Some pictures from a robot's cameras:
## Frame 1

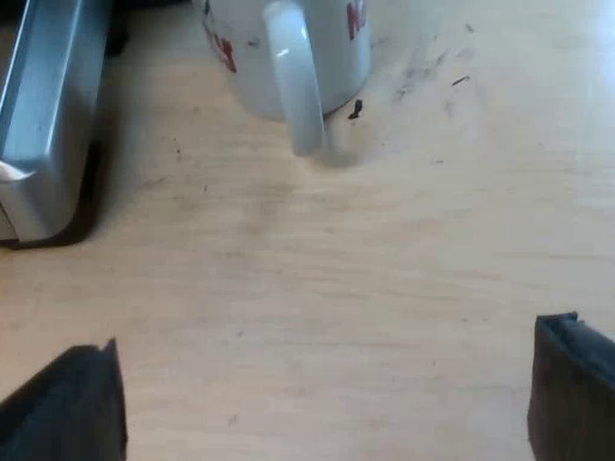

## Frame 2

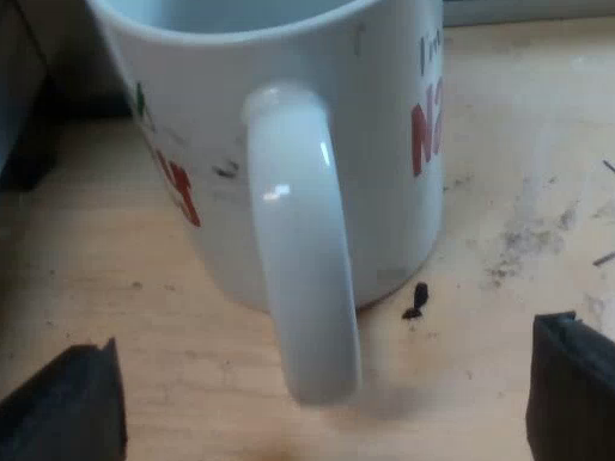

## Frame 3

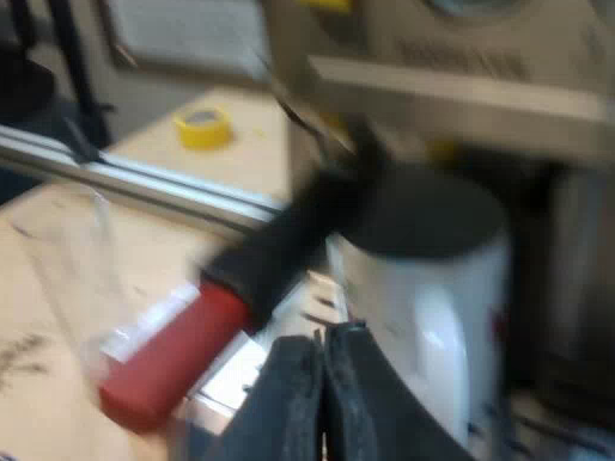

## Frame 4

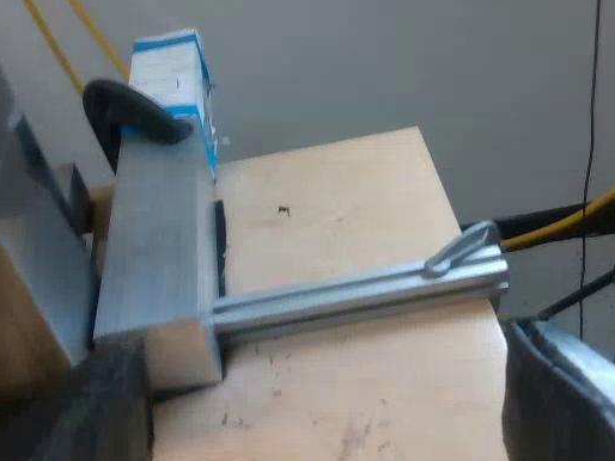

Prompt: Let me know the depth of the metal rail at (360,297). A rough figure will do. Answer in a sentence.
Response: The camera sees the metal rail at (360,297) at a depth of 592 millimetres.

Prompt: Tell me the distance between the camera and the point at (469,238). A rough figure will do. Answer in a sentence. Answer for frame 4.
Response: Looking through the camera, the point at (469,238) is about 606 millimetres away.

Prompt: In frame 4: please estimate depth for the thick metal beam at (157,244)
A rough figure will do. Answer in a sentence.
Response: By my estimate, the thick metal beam at (157,244) is 604 millimetres from the camera.

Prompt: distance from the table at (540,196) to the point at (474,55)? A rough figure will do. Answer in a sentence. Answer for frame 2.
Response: The 3D distance between the table at (540,196) and the point at (474,55) comes to 77 millimetres.

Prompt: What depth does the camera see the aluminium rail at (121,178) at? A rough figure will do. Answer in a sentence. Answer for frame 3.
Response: The range from the camera to the aluminium rail at (121,178) is 688 millimetres.

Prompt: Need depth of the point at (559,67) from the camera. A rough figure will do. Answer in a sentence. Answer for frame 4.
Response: Measured from the camera, the point at (559,67) is 1356 millimetres away.

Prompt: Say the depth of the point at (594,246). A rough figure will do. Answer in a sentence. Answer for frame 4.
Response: The estimated depth of the point at (594,246) from the camera is 1682 millimetres.

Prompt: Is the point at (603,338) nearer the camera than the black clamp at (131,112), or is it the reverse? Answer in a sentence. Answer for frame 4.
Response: Of the black clamp at (131,112) and the point at (603,338), the one nearer the lens is the black clamp at (131,112).

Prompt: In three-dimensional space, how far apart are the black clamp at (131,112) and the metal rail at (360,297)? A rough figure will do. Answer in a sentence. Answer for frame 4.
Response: The metal rail at (360,297) lies at a distance from the black clamp at (131,112) of about 306 millimetres.

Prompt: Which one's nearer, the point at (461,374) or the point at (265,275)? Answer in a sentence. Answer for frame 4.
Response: Comparing the point at (461,374) and the point at (265,275), the smaller distance from the camera belongs to the point at (461,374).

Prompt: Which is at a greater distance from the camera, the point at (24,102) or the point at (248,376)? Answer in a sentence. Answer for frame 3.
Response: Of the point at (24,102) and the point at (248,376), the one farther from the camera is the point at (24,102).

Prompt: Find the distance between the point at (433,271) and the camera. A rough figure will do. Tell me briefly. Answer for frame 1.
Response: The point at (433,271) sits 329 millimetres from the camera.

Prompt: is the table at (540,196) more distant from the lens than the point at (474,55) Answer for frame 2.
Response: no

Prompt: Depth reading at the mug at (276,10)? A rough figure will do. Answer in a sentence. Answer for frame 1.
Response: The distance from the camera to the mug at (276,10) is 307 millimetres.

